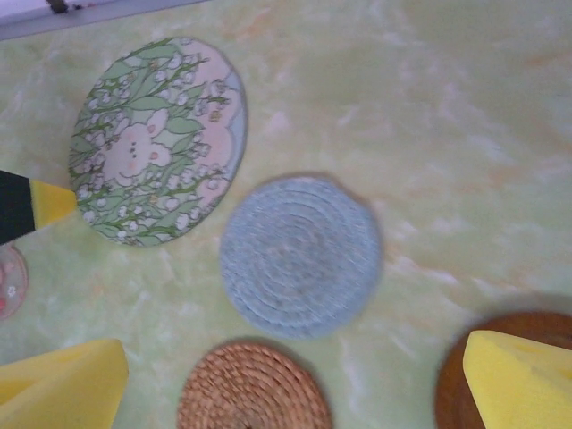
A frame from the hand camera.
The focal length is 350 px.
Query: How much larger is the depth of the blue woven coaster near (300,256) than that of the dark brown coaster near (451,389)? [inches]
Result: 1.7 in
Query: How much larger is the depth of the point at (206,171) than that of the tan wicker coaster near (252,389)? [inches]
Result: 1.8 in
Query: How much larger is the depth of the point at (307,113) than that of the point at (495,381)? [inches]
Result: 6.6 in
Query: quick check: the point at (476,178) or the point at (298,33) closer to cam?
Result: The point at (476,178)
